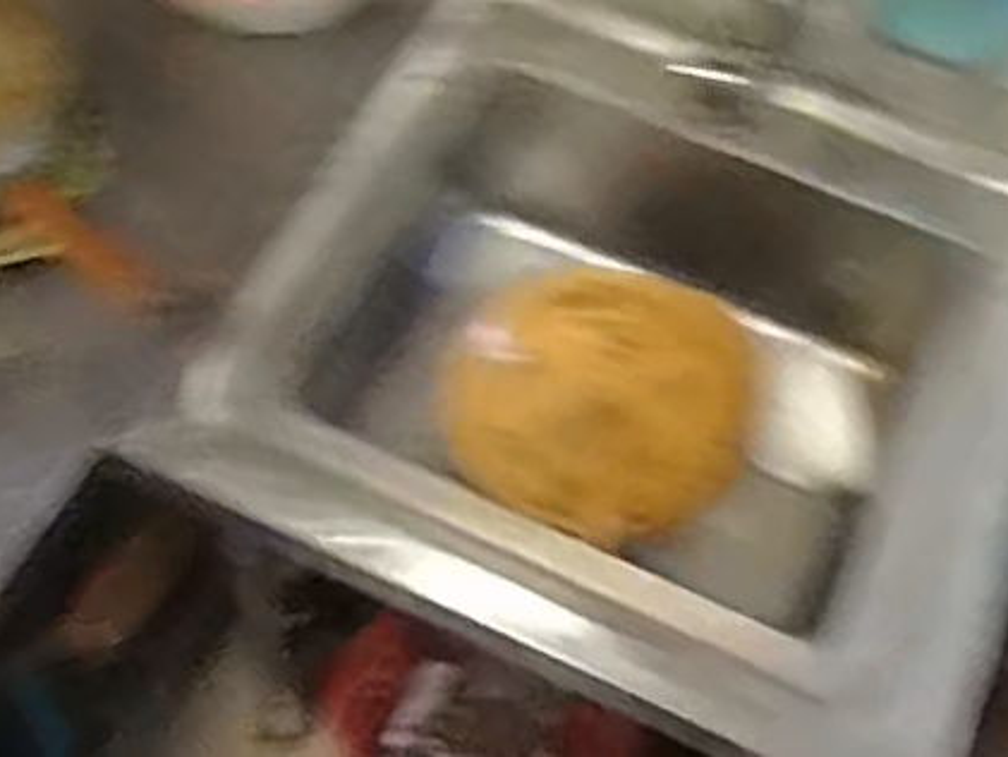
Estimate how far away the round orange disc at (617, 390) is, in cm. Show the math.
Endpoints: (438, 408), (754, 408)
Real size ≈ 22.3 cm
Size in pixels = 754 − 438 = 316 px
Focal length ≈ 1360 px
Depth = focal length × real size / size in pixels = 1360 × 22.3 / 316 = 96.0 cm
